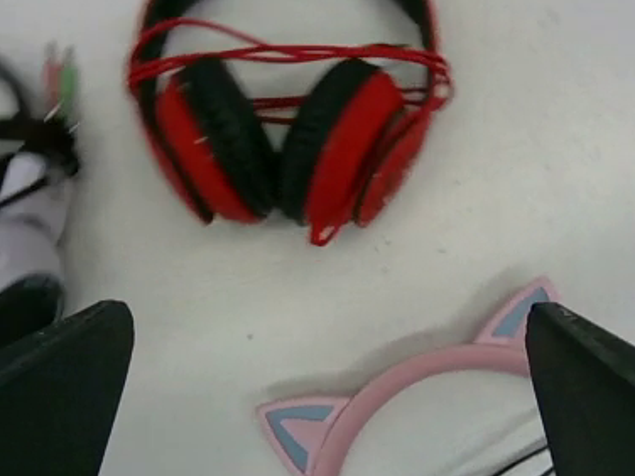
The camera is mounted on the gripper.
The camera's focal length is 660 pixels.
Pixel (414, 12) is at a depth of 346 millimetres.
Pixel (603, 400) is at a depth of 101 millimetres.
Pixel (271, 294) is at a depth of 377 millimetres.
Pixel (441, 149) is at a depth of 373 millimetres.
Pixel (482, 167) is at a depth of 370 millimetres.
